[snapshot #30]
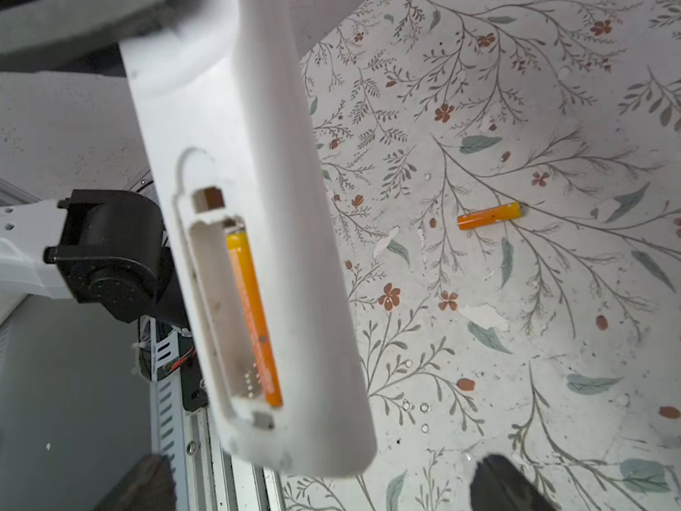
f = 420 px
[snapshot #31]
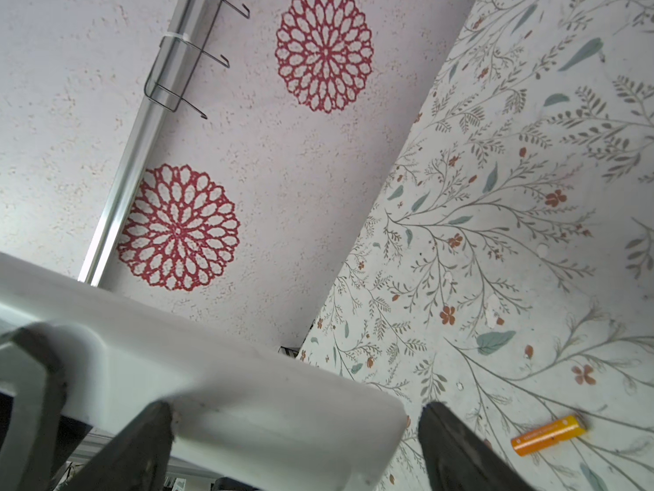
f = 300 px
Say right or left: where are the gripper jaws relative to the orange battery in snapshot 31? left
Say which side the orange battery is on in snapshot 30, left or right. left
